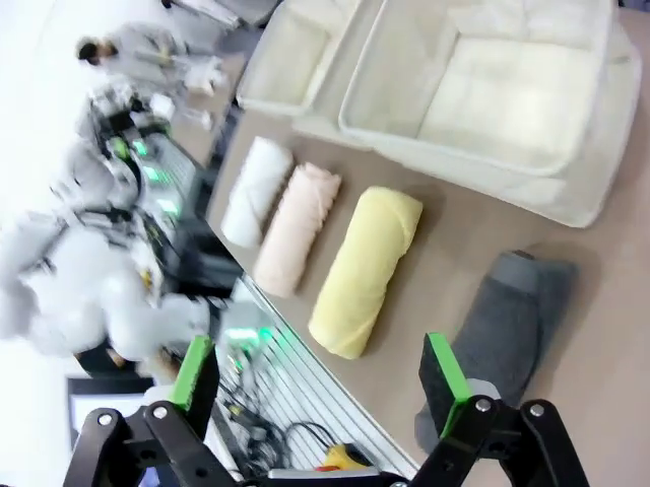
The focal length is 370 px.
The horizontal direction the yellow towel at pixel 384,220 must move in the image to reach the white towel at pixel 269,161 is left.
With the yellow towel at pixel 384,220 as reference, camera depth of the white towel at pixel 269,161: farther.
